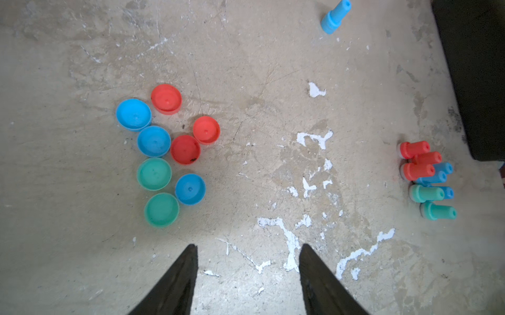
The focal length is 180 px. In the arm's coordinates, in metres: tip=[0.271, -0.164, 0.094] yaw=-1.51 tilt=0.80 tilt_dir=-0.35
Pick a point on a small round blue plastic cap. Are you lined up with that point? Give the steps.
Small round blue plastic cap: pixel (190, 186)
Where the gripper would land, going straight down: (218, 232)
Error right in the picture ≈ -0.029 m
Error up in the picture ≈ 0.039 m
Picture right, in the arm's axes = (cos(yaw), sin(yaw)) = (cos(-1.51), sin(-1.51)) = (0.061, -0.998)
Picture up, in the arm's axes = (-sin(yaw), cos(yaw)) = (0.998, 0.061)
Move = error right * picture right + error up * picture up = -0.029 * (0.061, -0.998) + 0.039 * (0.998, 0.061) = (0.037, 0.031) m
Goal = tip + move = (0.271, -0.164) + (0.037, 0.031) = (0.308, -0.133) m
Length of the move = sqrt(0.037^2 + 0.031^2) = 0.048 m
Lined up (within 0.02 m)? 0.048 >= 0.02, so no
